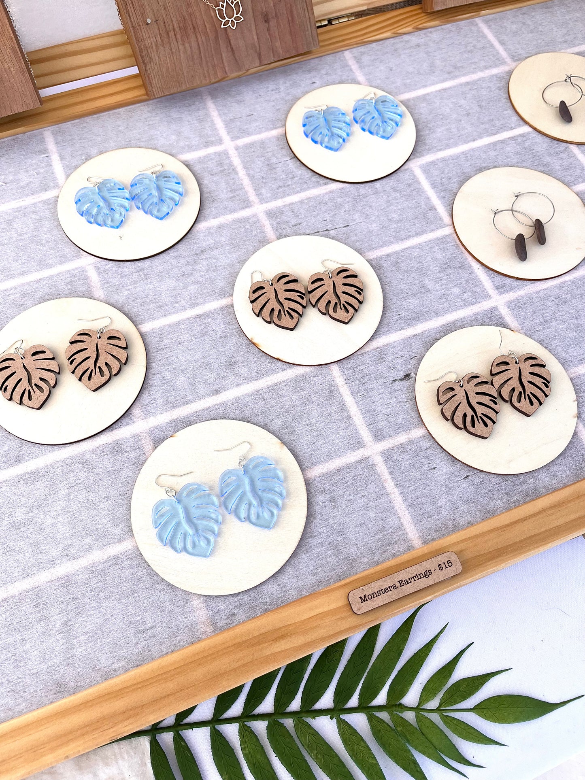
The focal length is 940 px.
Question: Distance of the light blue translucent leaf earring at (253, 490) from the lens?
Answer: 48.0 centimeters

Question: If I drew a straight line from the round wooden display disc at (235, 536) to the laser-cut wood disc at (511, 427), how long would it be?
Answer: 15.9 centimeters

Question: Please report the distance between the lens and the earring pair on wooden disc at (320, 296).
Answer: 52.5 centimeters

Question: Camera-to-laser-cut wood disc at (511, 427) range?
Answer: 50.5 centimeters

